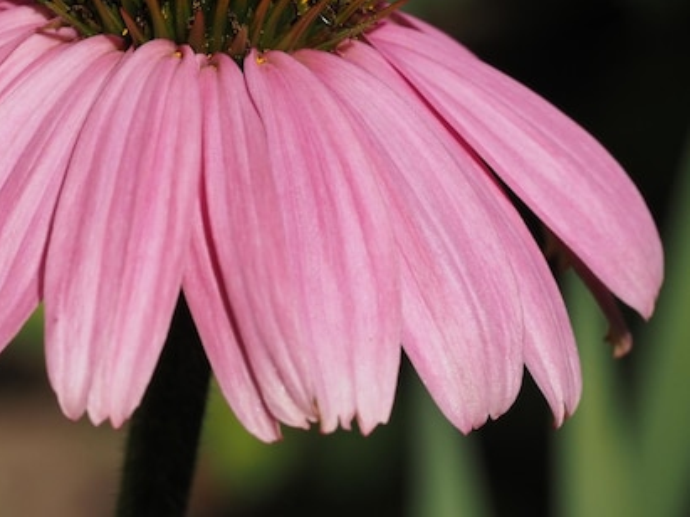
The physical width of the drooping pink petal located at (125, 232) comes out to 1 centimetre.
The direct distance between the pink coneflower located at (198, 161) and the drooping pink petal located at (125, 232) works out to 1 centimetre.
